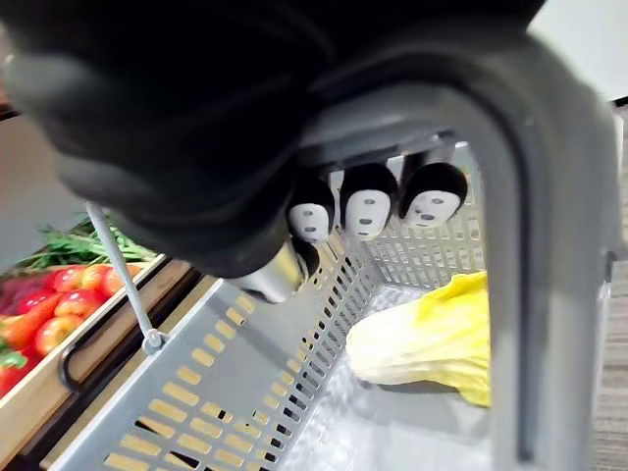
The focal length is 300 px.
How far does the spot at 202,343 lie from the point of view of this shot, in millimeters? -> 224 millimeters or so.
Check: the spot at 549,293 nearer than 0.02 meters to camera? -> no
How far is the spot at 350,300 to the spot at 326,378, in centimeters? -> Roughly 8.9 centimeters in a straight line.
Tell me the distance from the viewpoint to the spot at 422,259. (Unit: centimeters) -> It's about 31.9 centimeters away.
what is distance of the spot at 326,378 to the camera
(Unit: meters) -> Roughly 0.323 meters.
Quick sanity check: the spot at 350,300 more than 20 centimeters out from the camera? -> yes
